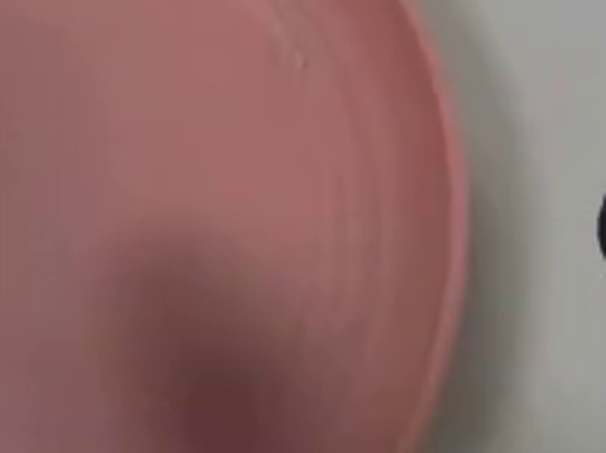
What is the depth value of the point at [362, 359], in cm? 17.7 cm from the camera.
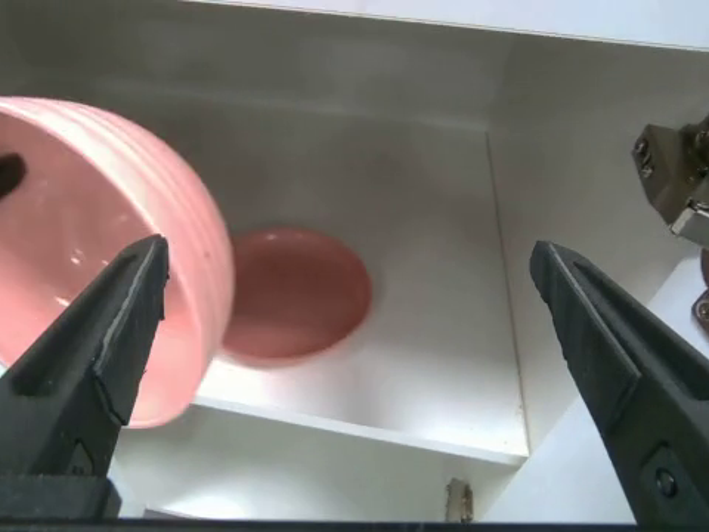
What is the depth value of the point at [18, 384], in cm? 7.2 cm from the camera.
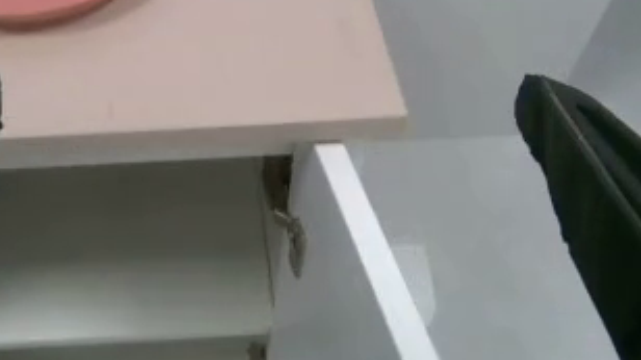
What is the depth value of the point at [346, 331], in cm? 42.5 cm from the camera.
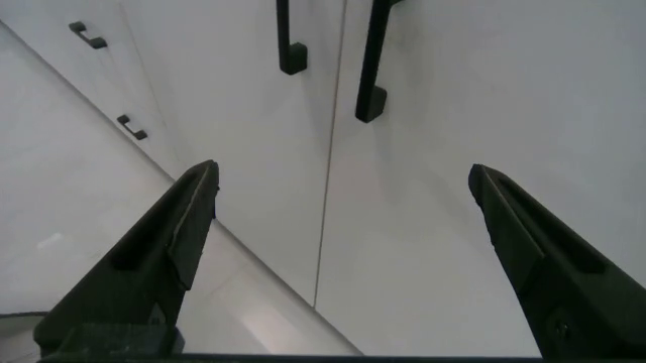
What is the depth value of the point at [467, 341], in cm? 34.4 cm from the camera.
